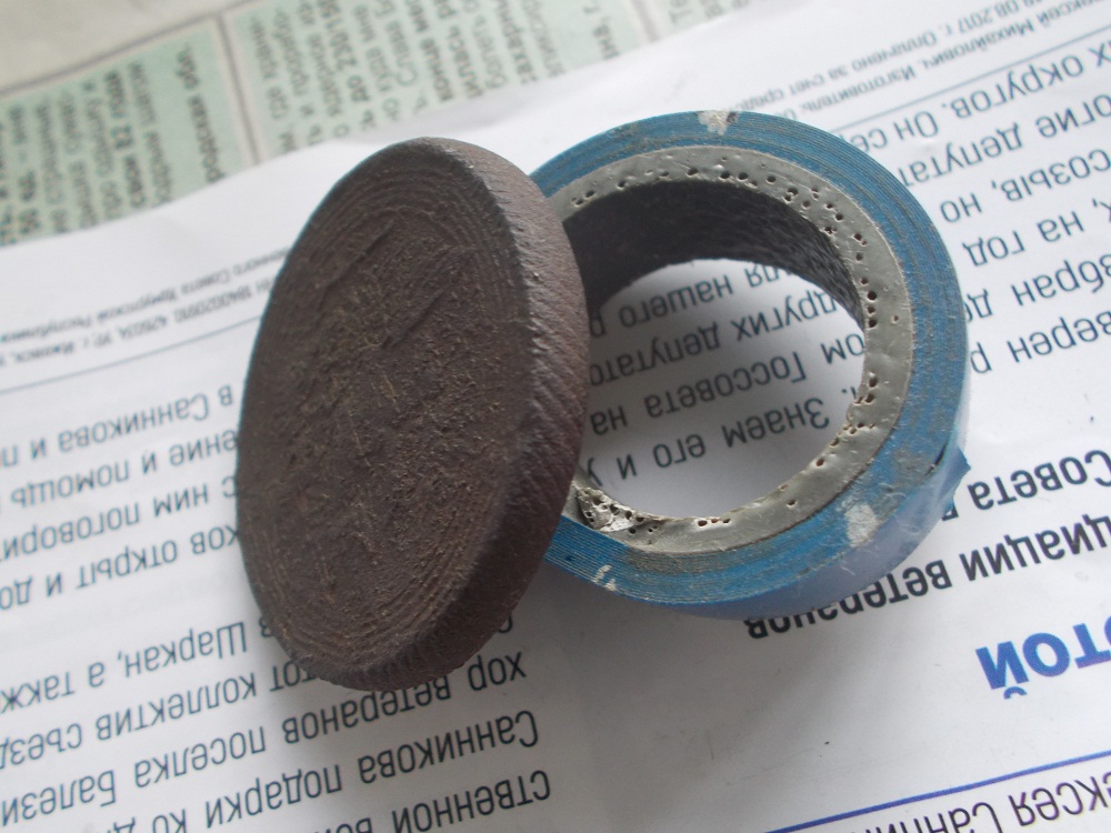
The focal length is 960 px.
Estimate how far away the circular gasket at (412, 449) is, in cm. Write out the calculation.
Edges: (468, 143), (357, 690)
Physical size ≈ 4.9 cm
Apparent size = √((468 - 357)² + (690 - 143)²) = 558 px
Distance = focal length × physical size / apparent size = 960 × 4.9 / 558 = 8.4 cm
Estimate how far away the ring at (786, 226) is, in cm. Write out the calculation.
Edges: (751, 113), (751, 620)
Physical size ≈ 4.4 cm
Apparent size = 620 - 113 = 507 px
Distance = focal length × physical size / apparent size = 960 × 4.4 / 507 = 8.3 cm
